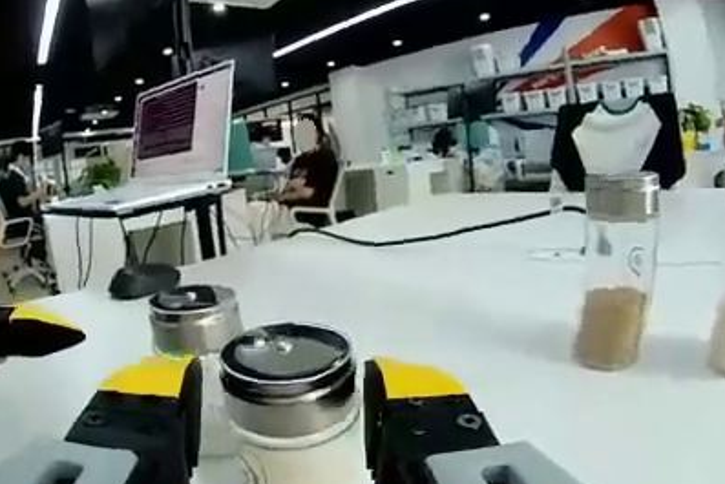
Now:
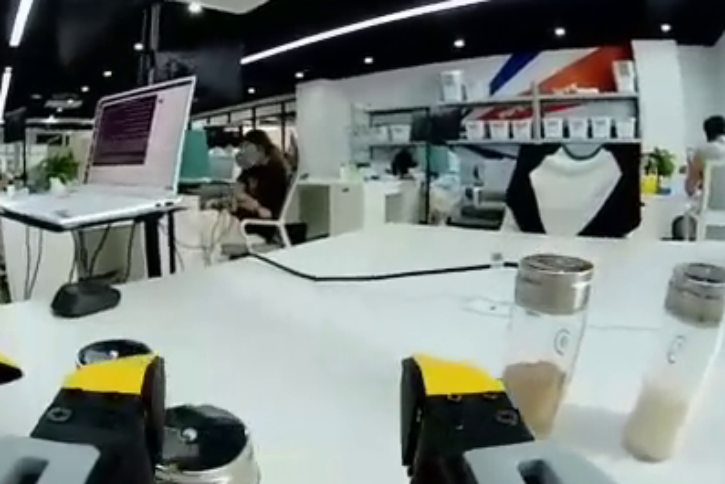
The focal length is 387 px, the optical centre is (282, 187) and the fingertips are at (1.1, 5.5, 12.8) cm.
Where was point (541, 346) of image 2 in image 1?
[616, 271]
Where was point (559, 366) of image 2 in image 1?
[638, 288]
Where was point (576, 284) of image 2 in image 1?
[645, 188]
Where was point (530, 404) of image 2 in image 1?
[612, 332]
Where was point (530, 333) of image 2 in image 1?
[603, 262]
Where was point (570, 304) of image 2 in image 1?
[641, 210]
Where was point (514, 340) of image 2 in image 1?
[589, 266]
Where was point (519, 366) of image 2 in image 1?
[598, 292]
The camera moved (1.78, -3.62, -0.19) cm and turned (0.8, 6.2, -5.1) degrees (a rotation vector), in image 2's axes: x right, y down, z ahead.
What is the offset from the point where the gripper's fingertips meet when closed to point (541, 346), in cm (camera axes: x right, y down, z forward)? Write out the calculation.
Same point in image 1: (616, 271)
Lens distortion: too large to triangulate
Depth ≈ 17.9 cm
Right of the camera ≈ 15.5 cm
Down from the camera ≈ 9.6 cm
Offset = (right, down, depth) - fingertips = (15.5, 9.6, 17.9) - (1.1, 5.5, 12.8) = (14.4, 4.1, 5.1) cm
Between the fingers? no
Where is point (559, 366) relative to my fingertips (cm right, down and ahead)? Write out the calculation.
Same point in image 1: (638, 288)
Lens distortion: too large to triangulate
Depth ≈ 17.2 cm
Right of the camera ≈ 16.9 cm
Down from the camera ≈ 11.0 cm
Offset = (right, down, depth) - fingertips = (16.9, 11.0, 17.2) - (1.1, 5.5, 12.8) = (15.8, 5.5, 4.4) cm
Between the fingers? no
